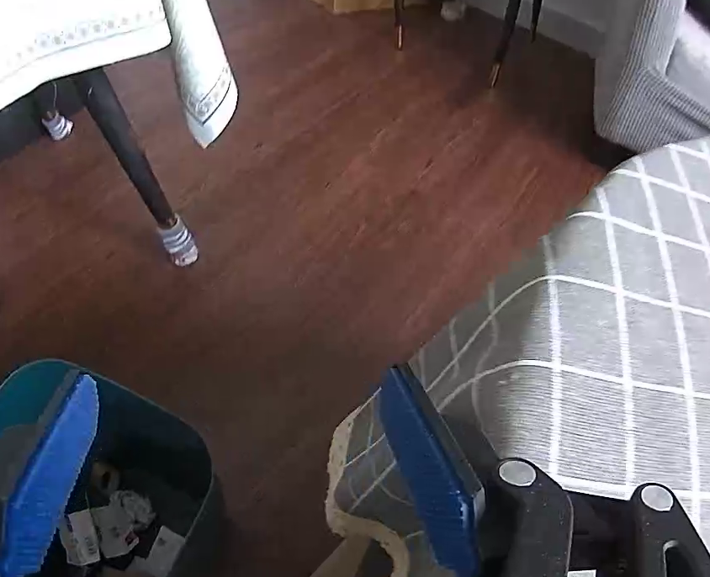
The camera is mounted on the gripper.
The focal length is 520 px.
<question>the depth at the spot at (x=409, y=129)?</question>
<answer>1.114 meters.</answer>
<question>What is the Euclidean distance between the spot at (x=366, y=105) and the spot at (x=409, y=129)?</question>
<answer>0.129 meters.</answer>
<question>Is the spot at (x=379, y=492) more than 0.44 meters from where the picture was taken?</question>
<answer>No.</answer>
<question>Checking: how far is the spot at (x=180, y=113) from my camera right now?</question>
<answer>1.101 meters.</answer>
